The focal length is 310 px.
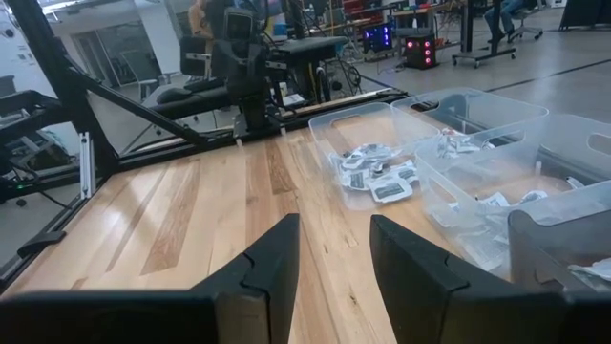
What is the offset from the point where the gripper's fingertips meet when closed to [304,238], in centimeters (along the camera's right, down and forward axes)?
(-1.2, 5.7, 25.1)

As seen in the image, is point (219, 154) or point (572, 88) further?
point (572, 88)

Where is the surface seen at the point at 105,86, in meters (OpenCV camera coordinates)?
(-0.411, -0.178, 0.633)

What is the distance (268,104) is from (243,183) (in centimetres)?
29.9

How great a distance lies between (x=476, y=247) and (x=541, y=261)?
0.09m

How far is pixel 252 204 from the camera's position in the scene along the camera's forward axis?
0.45 metres

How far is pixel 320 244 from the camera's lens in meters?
0.35

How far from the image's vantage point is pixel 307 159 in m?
0.56

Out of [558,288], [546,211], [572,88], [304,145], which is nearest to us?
[558,288]

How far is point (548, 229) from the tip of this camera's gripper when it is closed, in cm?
22.3

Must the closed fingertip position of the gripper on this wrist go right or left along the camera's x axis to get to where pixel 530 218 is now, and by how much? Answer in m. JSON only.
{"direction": "right", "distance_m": 0.165}

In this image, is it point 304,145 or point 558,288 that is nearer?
point 558,288

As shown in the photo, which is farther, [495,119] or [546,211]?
[495,119]

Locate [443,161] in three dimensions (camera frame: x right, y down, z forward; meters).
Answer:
(0.177, -0.014, 0.395)

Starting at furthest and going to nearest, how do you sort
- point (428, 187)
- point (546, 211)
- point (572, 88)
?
point (572, 88)
point (428, 187)
point (546, 211)

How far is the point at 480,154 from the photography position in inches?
15.49

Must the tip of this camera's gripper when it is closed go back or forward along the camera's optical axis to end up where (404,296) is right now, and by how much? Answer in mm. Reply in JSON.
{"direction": "back", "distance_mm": 32}

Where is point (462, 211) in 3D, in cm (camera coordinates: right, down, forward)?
(14.5, 3.5, 28.3)

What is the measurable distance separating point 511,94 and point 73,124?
3.05 metres

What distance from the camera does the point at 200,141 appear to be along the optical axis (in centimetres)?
69.5

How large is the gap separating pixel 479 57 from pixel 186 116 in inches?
140.63

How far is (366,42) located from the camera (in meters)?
3.07

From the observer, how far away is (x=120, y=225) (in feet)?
1.53

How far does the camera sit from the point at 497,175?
0.40 m

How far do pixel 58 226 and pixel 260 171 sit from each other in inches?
13.38

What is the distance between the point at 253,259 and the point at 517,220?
246 millimetres

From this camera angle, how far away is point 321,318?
0.26 metres
